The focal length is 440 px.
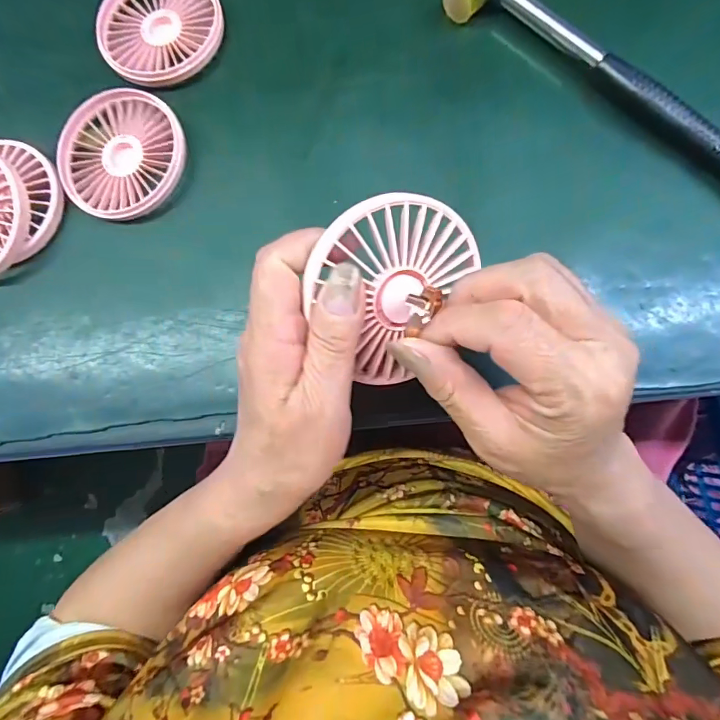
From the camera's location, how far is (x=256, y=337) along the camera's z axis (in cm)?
17.9

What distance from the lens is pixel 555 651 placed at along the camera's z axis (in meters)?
0.192

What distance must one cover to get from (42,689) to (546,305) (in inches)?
10.98

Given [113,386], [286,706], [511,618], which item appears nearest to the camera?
[286,706]

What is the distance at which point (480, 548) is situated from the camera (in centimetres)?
24.6

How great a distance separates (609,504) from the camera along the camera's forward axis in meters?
0.210

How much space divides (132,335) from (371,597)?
21.8cm

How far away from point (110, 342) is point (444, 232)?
0.229m

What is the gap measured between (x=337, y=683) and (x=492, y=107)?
336 millimetres

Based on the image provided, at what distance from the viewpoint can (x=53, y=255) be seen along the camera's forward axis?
300mm

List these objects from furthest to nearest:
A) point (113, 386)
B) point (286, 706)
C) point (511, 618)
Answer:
point (113, 386), point (511, 618), point (286, 706)

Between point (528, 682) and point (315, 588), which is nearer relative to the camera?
point (528, 682)

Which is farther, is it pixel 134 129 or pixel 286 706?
pixel 134 129

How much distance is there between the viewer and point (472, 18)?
29.8 centimetres

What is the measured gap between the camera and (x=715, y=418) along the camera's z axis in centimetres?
61.4

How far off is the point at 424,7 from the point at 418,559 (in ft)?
1.152

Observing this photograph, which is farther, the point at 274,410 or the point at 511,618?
the point at 511,618

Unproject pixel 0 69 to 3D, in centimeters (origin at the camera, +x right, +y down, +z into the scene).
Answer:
(-27.3, -22.0, 32.1)

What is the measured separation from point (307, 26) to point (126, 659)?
1.345 ft

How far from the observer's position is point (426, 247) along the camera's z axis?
199mm

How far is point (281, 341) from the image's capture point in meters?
0.180

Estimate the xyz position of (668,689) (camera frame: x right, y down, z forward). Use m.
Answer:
(0.125, 0.134, 0.189)

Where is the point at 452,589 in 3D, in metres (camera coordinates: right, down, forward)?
(0.044, 0.110, 0.217)
